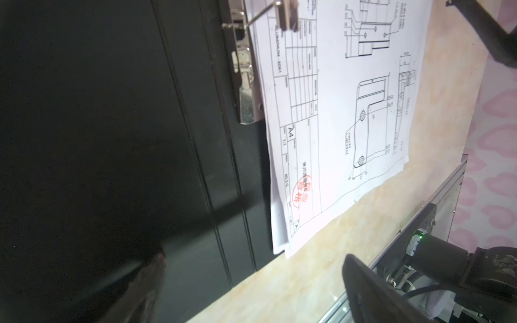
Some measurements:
Query: Ignoring left-right and up-down, how far ahead of the fingers along the gripper's axis is the metal spine clip at pixel 245,92 (cm)?
Result: 4.1
Query: The metal spine clip at pixel 245,92 - up or down from the gripper axis in the wrist image?
Result: up
